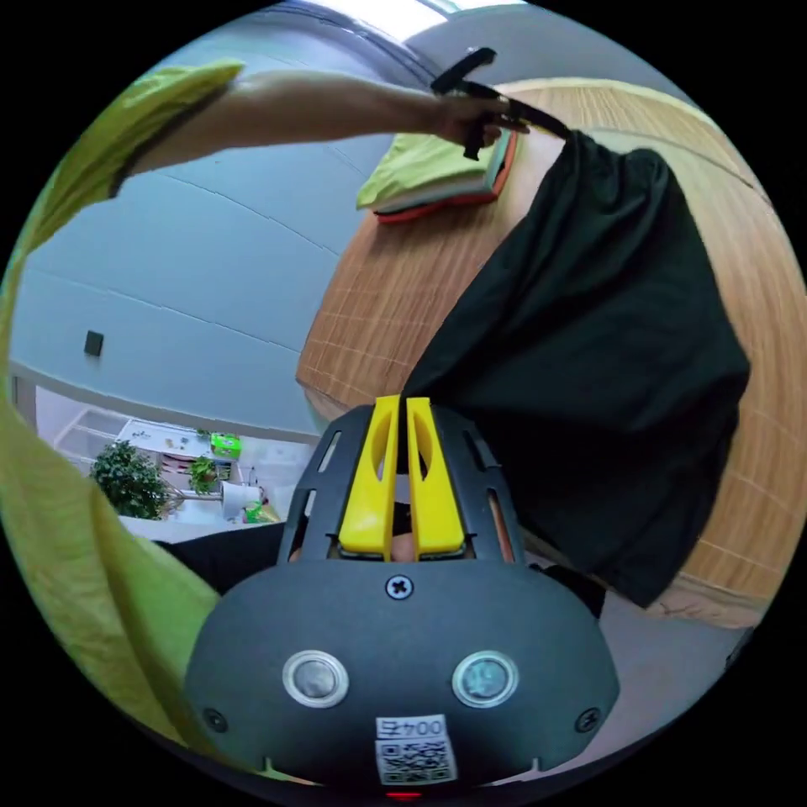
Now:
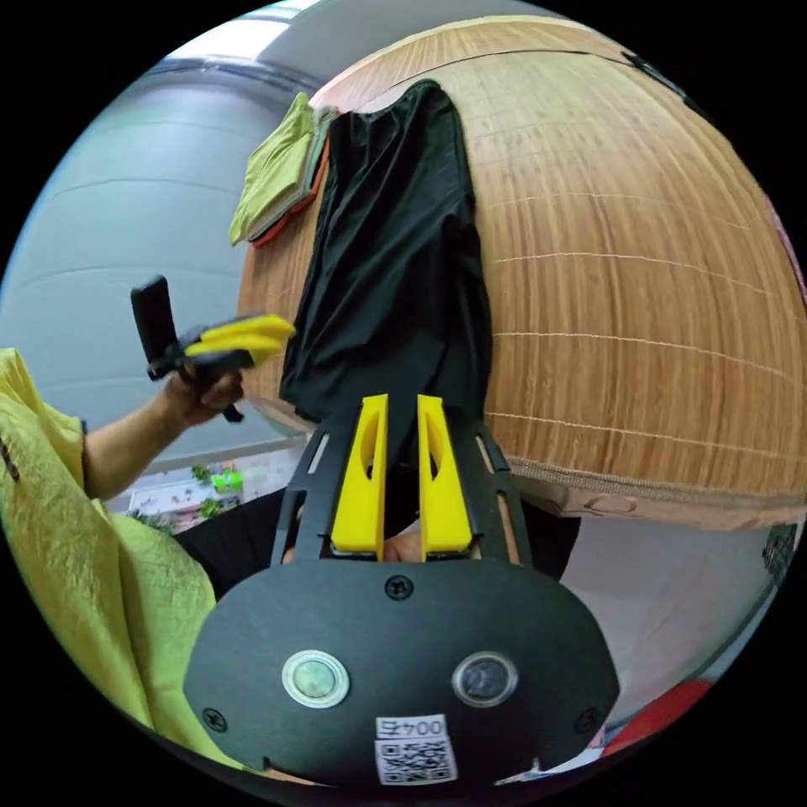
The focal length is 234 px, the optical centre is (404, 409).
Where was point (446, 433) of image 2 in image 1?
moved
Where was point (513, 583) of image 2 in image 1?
on the gripper
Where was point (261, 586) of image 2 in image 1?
on the gripper
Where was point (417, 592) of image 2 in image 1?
on the gripper
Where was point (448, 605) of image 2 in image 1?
on the gripper
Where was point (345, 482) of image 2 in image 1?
moved
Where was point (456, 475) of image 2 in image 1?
moved
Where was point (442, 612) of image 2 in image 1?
on the gripper
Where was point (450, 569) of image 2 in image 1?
on the gripper
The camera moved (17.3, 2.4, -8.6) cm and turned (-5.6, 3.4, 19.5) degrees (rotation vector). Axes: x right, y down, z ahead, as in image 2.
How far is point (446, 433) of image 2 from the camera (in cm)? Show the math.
In image 1: it moved, so can't triangulate
Depth by eye ~ 9.3 cm
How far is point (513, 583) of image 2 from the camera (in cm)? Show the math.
In image 1: it moves with the camera, so can't triangulate
Depth by eye ~ 4.3 cm
